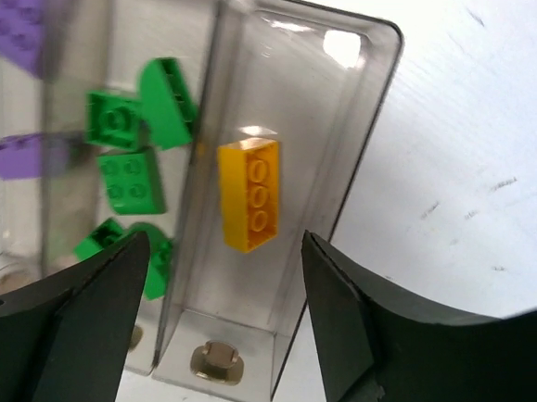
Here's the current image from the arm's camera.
Operator: Were the photo printed and hung upside down on a wall, which of the purple brick seen at (20, 22) or the orange-yellow brick seen at (247, 161) would be seen nearer the floor?
(a) the purple brick
(b) the orange-yellow brick
Robot: a
Operator: If the purple brick seen at (20, 22) were spun around to face directly away from the orange-yellow brick seen at (247, 161), which side of the picture would it be facing, right or left?
(a) right
(b) left
Robot: b
Operator: A crop window is centered on the green brick seen at (130, 174). To re-center it on the orange-yellow brick seen at (247, 161), which way should it slide, left or right?
(a) right
(b) left
Robot: a
Operator: Is the green brick seen at (130, 174) inside a full-height crop that spans from the image's right edge to the gripper?
(a) yes
(b) no
Robot: b
